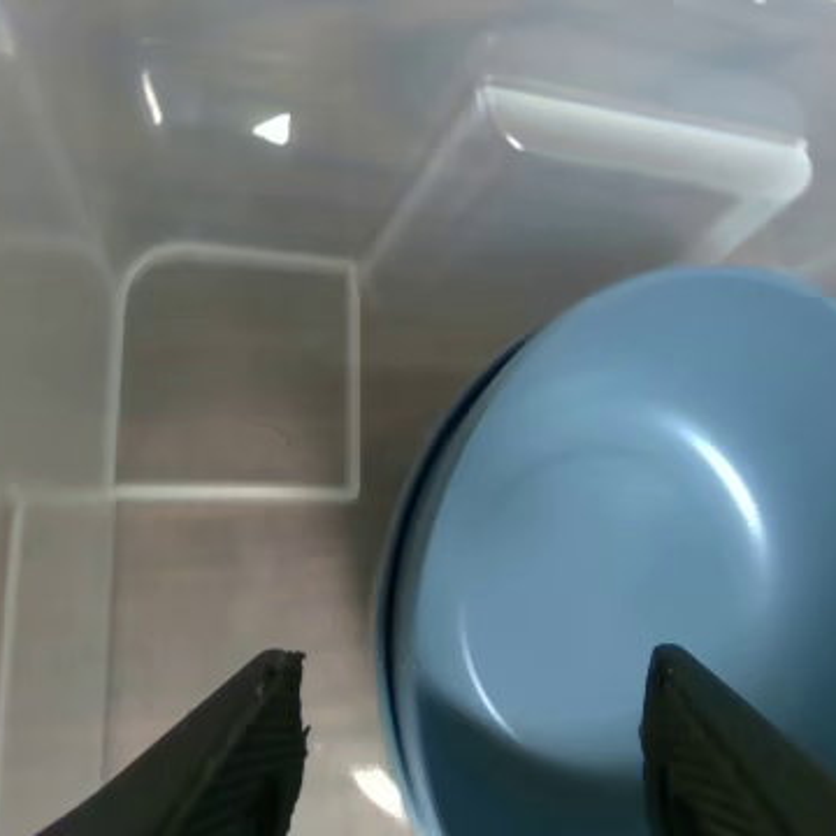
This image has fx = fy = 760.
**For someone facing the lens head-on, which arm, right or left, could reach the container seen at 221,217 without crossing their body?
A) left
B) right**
B)

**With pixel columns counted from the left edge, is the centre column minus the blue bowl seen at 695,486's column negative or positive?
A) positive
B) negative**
B)

